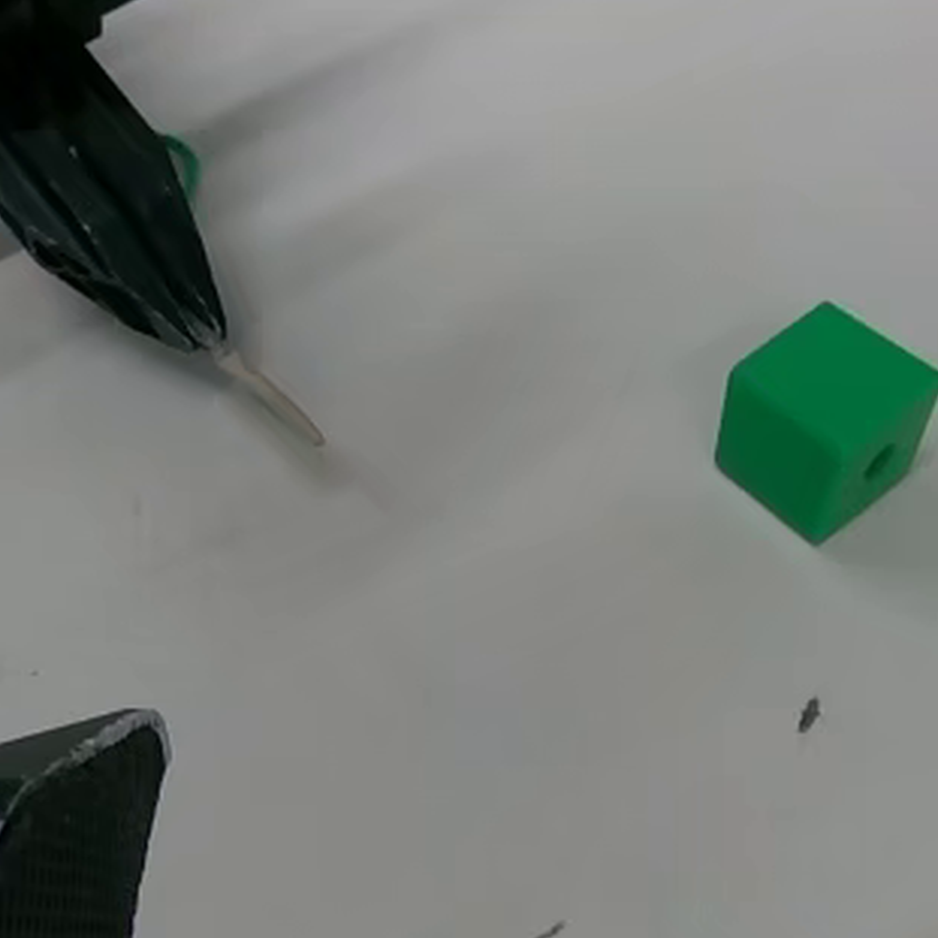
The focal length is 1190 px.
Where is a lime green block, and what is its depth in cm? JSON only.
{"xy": [827, 411], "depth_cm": 21.8}
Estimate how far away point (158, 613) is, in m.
0.23
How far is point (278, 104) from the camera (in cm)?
32.3
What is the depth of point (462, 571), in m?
0.23
